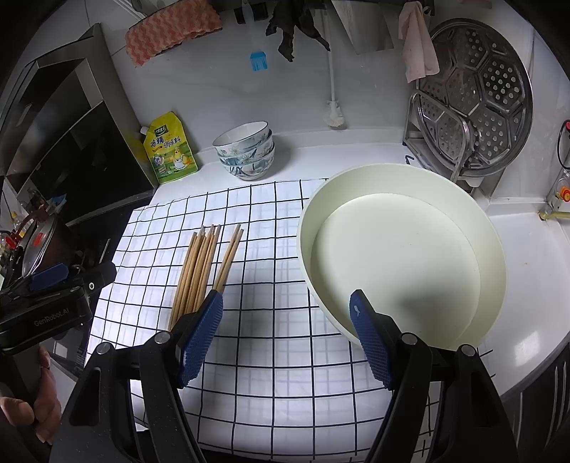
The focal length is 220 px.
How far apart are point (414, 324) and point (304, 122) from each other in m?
0.469

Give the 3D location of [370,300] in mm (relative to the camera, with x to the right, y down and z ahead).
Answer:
(103, 70, 247)

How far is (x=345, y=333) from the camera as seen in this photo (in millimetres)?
178

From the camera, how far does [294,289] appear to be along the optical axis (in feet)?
0.978

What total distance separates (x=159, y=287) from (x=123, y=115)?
0.419 m

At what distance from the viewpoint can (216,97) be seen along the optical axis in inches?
15.73

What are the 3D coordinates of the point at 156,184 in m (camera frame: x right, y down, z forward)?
(-0.356, -0.159, 0.509)

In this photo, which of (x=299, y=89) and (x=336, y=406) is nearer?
(x=336, y=406)

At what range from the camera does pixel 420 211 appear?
1.020 ft

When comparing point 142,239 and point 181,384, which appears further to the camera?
point 142,239

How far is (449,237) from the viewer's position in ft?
0.904

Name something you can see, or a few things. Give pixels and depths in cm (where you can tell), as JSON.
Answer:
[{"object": "rack", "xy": [474, 103]}, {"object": "cloth", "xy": [271, 374], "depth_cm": 23.4}, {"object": "chopsticks", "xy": [200, 271], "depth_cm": 33.2}, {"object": "blue brush", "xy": [259, 61], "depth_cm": 29.2}, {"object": "large cream basin", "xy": [403, 256], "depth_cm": 27.2}]

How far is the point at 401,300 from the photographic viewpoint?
0.783 ft

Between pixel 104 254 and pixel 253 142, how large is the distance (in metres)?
0.451

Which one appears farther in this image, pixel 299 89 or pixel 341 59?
pixel 299 89

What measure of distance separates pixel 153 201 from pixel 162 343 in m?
0.530

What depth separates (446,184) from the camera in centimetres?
27.3

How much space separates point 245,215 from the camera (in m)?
0.392
